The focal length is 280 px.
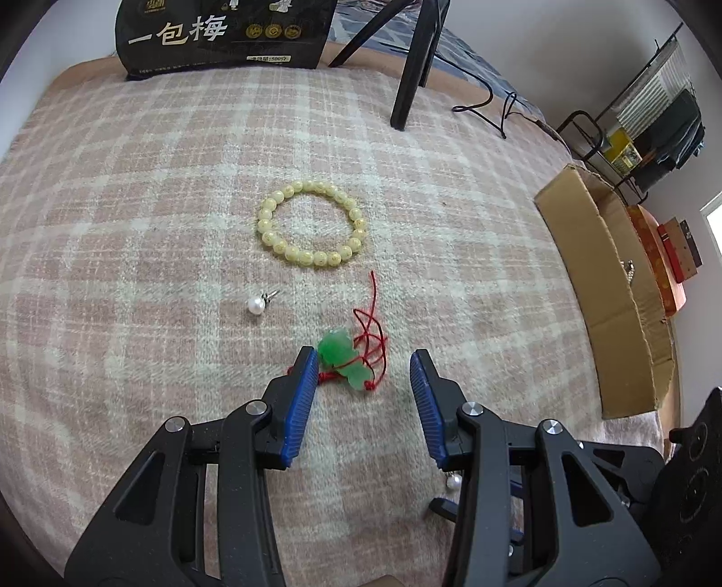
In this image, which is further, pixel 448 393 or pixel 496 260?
pixel 496 260

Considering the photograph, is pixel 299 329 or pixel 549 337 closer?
pixel 299 329

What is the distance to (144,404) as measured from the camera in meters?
0.086

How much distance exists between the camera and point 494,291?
17.3 cm

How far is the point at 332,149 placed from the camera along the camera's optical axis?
18.0 centimetres

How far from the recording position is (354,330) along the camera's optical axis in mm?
134

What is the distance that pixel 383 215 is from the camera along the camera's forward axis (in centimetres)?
16.8

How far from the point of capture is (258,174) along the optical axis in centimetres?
15.2

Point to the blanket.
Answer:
[136, 203]

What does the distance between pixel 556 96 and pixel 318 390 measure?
7.306 feet

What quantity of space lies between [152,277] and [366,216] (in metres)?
0.125

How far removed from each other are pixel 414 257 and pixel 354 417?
95 mm

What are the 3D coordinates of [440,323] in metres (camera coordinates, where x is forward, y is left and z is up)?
(0.149, -0.044, -0.021)

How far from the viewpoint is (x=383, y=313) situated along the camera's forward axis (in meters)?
0.142

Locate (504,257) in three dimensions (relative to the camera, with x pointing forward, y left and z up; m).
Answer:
(0.191, -0.108, 0.021)

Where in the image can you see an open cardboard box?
(609, 289)

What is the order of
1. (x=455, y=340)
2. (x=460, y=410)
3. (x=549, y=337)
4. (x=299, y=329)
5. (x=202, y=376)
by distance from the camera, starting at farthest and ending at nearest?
(x=549, y=337), (x=455, y=340), (x=299, y=329), (x=202, y=376), (x=460, y=410)

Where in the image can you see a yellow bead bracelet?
(312, 224)

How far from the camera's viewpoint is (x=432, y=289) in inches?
6.18

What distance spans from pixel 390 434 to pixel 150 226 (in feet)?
0.536

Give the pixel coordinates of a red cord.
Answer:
(331, 375)
